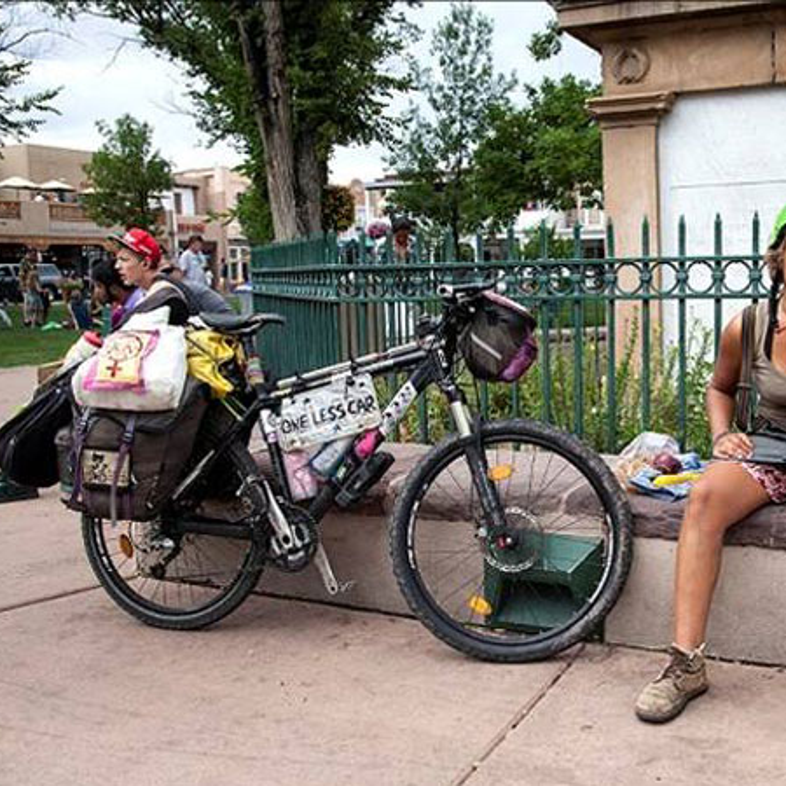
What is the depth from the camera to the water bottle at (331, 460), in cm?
384.4
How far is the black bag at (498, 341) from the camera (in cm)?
366.6
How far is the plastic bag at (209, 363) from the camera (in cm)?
373.8
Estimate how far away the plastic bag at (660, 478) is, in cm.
377.0
